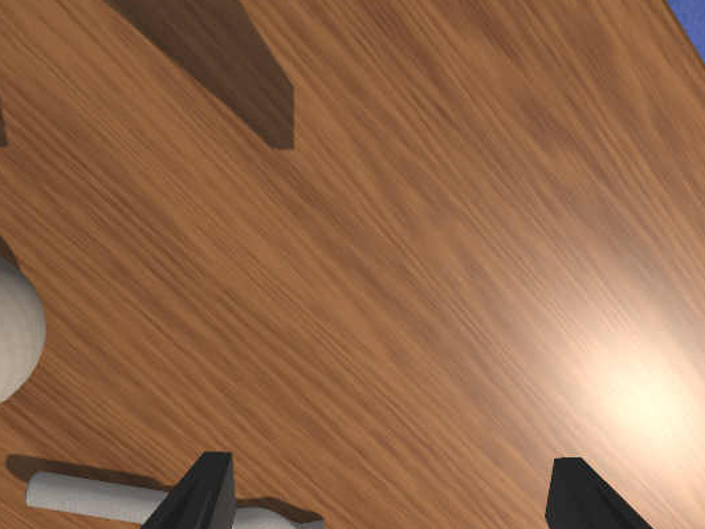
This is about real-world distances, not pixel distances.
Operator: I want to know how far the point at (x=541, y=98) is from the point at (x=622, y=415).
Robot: Around 0.107 meters
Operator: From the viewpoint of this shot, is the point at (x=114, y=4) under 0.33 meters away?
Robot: Yes
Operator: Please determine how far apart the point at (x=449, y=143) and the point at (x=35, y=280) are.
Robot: Around 0.125 meters
